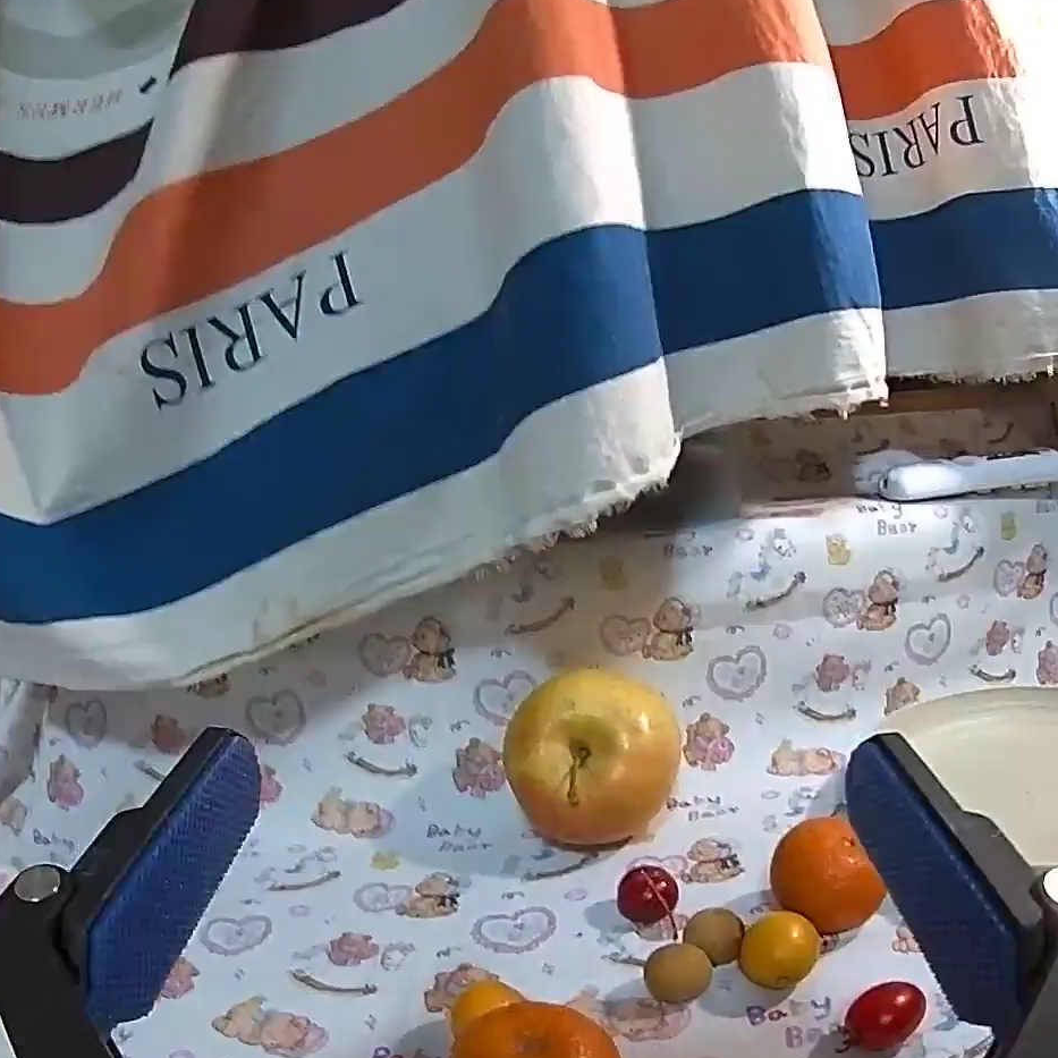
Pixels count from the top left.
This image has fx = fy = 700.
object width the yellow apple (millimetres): 84
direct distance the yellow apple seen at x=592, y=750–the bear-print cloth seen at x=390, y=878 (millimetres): 123
